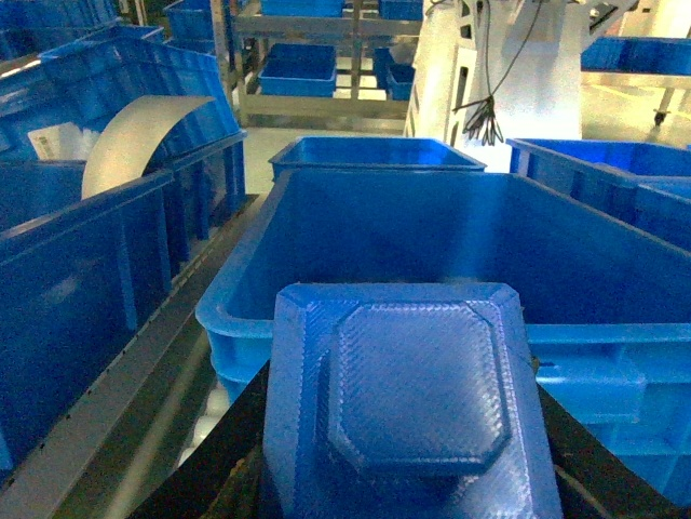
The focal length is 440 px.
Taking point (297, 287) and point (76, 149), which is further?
point (76, 149)

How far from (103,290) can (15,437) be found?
0.153 m

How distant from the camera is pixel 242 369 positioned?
209mm

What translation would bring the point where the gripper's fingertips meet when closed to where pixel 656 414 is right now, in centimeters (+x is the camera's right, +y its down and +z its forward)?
(14.6, 5.3, 12.4)

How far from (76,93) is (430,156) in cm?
68.7

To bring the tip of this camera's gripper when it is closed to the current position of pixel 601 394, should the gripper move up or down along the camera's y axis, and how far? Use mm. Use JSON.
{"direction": "down", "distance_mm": 35}

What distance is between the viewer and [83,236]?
0.381m

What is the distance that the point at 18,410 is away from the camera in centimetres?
31.5

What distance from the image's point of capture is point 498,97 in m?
1.207

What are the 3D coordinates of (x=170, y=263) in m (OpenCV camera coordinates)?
(-0.256, -0.008, 0.599)

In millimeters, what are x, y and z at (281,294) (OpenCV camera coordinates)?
(-12, 4, 72)

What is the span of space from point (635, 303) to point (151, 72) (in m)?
0.664

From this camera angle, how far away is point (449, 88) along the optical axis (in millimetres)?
1290

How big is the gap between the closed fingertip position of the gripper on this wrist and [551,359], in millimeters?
136

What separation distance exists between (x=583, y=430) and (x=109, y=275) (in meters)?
0.465

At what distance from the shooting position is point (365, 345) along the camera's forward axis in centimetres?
6.6

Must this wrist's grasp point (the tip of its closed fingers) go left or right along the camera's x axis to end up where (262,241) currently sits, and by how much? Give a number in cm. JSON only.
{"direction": "left", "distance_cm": 7.9}

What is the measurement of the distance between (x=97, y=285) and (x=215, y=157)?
0.459 meters

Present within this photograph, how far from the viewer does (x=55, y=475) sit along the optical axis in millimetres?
298

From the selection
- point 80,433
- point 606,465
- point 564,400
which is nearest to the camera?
point 606,465

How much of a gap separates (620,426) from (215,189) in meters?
0.764

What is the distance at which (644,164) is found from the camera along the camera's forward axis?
102.5cm

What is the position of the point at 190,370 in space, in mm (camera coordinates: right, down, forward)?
(-173, 106, 454)

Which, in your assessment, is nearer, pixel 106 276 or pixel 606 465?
pixel 606 465

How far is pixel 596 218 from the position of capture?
403 millimetres

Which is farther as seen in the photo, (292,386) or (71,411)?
(71,411)

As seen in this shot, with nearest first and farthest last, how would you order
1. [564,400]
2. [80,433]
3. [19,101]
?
[564,400] → [80,433] → [19,101]
